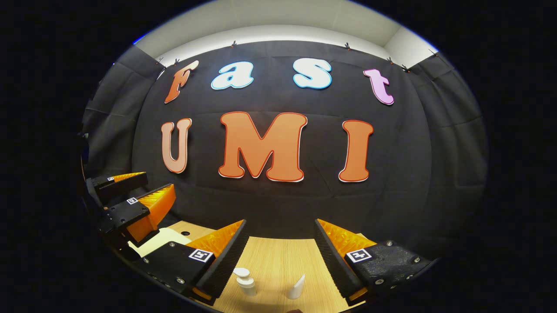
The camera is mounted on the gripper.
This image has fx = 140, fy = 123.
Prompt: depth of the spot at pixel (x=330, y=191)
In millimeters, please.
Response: Approximately 550 mm

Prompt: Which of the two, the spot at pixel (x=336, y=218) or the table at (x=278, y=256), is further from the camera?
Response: The spot at pixel (x=336, y=218)

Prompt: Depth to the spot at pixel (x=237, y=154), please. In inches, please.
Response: Approximately 21.7 in

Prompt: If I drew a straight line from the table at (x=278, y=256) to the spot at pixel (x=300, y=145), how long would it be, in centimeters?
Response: Approximately 54.7 cm

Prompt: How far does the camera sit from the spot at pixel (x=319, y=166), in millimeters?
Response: Approximately 541 mm

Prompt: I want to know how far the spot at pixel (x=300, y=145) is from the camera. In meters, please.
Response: Approximately 0.536 m

